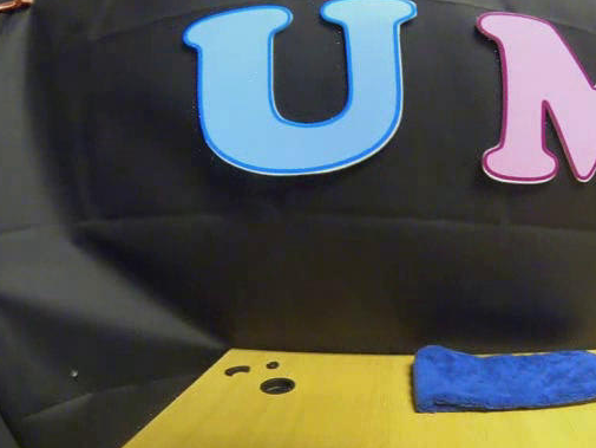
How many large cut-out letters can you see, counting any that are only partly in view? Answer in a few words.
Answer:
Two letters
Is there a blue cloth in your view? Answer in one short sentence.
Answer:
Yes, there is a blue cloth in view.
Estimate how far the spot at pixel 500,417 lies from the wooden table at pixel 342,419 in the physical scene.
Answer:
224 mm.
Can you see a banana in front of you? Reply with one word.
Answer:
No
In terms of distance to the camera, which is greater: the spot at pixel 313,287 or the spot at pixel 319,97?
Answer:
The spot at pixel 313,287.
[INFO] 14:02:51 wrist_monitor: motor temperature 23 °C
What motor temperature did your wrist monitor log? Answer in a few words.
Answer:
23 °C
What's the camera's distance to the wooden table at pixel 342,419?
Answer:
454 mm.
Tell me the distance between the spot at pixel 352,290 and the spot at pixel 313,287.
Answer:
65 mm.
